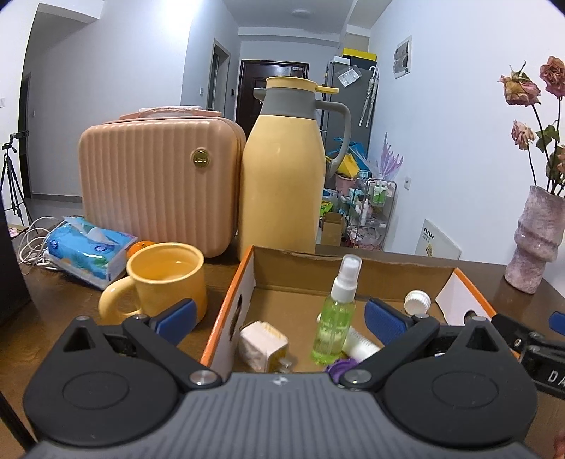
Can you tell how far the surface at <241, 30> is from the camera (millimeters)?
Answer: Approximately 3433 mm
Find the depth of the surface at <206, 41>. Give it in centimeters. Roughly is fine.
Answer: Approximately 241 cm
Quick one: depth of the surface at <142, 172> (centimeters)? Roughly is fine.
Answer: Approximately 37 cm
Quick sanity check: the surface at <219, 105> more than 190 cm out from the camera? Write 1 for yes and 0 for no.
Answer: 1
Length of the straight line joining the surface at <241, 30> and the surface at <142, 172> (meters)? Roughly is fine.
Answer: Approximately 4.58 m
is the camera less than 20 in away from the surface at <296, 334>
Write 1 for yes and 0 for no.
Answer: 1
